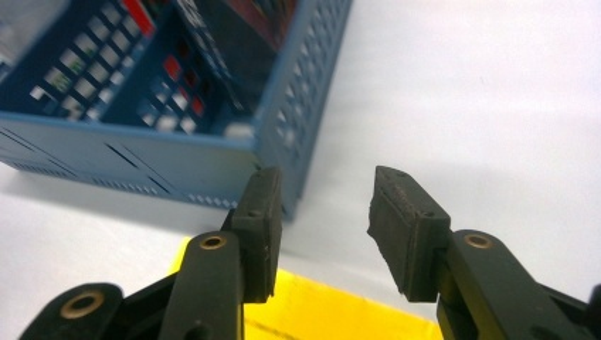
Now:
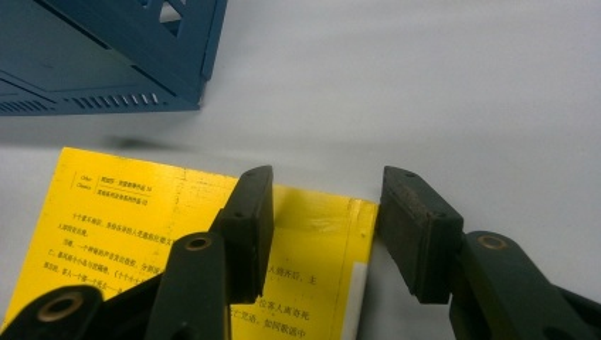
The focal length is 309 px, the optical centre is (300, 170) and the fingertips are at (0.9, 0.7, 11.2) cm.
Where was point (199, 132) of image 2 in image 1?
[295, 241]
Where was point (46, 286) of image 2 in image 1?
out of view
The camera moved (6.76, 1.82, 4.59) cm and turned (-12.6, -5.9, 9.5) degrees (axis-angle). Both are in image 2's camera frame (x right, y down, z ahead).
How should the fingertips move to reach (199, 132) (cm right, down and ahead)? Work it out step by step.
Same point in image 1: (295, 241)
Lens distortion: small
Without the rotation = (295, 241) rotated by (12.6, 5.9, -9.5) degrees = (333, 170)
Shift in x = 333 − 199 = 134 px
Pixels from centre = 333 − 300 = 33 px
Depth = (focal length × move right − pixels from centre × move ahead) / shift = (309 × 6.76 − 33 × 4.59) / 134 = (2088.84 − 151.47) / 134 = 1937.37 / 134 = 14.5 cm
Right of the camera = (x − centre x) × depth / focal length = (199 − 300) × 14.5 / 309 = -4.7 cm
Down from the camera = (y − centre y) × depth / focal length = (132 − 170) × 14.5 / 309 = -1.8 cm
Offset = (right, down, depth) − fingertips = (-4.7, -1.8, 14.5) − (0.9, 0.7, 11.2) = (-5.6, -2.5, 3.3) cm
If I closed now, would that point be between the fingertips? no
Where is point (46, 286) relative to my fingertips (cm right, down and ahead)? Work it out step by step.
Same point in image 1: out of view, so can't triangulate
Depth ≈ 12.9 cm
Right of the camera = (x − centre x) × depth / focal length = (46 − 300) × 12.9 / 309 = -10.6 cm
Down from the camera = (y − centre y) × depth / focal length = (286 − 170) × 12.9 / 309 = 4.8 cm
Offset = (right, down, depth) − fingertips = (-10.6, 4.8, 12.9) − (0.9, 0.7, 11.2) = (-11.5, 4.1, 1.7) cm
If I closed now, would that point be between the fingertips? no
